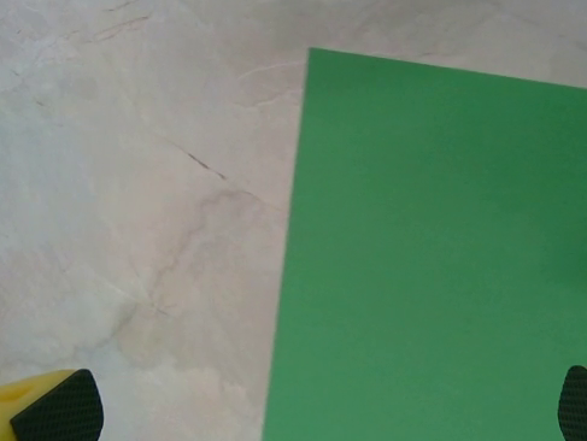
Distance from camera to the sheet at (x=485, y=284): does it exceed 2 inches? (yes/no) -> Yes
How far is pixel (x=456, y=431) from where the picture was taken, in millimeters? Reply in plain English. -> The z-distance from the camera to pixel (x=456, y=431) is 136 millimeters.
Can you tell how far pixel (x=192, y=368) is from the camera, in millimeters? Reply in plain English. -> In camera coordinates, pixel (x=192, y=368) has a depth of 195 millimeters.
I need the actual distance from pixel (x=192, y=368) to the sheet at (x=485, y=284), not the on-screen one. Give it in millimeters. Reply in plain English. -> The distance of pixel (x=192, y=368) from the sheet at (x=485, y=284) is about 125 millimeters.
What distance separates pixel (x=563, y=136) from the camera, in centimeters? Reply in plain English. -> From the viewpoint of this photo, pixel (x=563, y=136) is 10.3 centimeters away.
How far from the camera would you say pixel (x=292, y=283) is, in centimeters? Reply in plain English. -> The depth of pixel (x=292, y=283) is 15.6 centimeters.
